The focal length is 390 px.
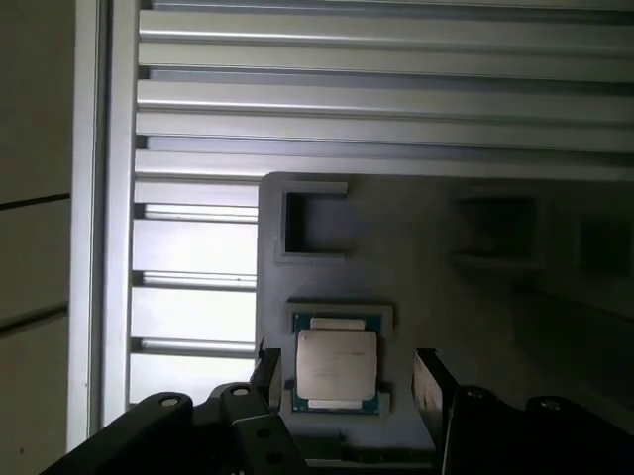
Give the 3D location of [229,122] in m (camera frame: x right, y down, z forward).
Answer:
(-0.051, -0.069, 0.224)

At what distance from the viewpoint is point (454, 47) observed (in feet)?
0.724

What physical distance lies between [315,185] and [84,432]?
0.202 metres

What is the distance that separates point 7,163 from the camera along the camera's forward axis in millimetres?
1059

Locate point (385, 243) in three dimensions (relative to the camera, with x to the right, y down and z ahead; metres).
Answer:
(0.038, 0.001, 0.219)

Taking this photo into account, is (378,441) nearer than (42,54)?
Yes

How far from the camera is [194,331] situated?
0.751ft

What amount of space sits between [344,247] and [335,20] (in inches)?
5.10

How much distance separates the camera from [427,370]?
130 millimetres

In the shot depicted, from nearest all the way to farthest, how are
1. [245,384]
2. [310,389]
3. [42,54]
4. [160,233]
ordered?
[245,384], [310,389], [160,233], [42,54]

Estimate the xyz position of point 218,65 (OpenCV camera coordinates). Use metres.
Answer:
(-0.057, -0.101, 0.223)

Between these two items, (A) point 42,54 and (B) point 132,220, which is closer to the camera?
(B) point 132,220

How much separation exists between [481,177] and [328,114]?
0.309 feet

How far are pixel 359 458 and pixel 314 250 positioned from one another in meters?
0.119

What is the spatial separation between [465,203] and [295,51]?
5.05 inches

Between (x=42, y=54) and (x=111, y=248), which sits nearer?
(x=111, y=248)

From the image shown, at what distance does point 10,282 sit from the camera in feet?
3.513

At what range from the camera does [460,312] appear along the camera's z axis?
219 millimetres

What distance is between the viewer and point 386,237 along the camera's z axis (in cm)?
21.9

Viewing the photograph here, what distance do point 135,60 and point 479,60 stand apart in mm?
198

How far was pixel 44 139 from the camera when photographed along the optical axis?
1055 mm

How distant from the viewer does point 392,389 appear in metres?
0.221

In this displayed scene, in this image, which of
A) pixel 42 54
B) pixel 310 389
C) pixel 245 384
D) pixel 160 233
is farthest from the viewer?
pixel 42 54
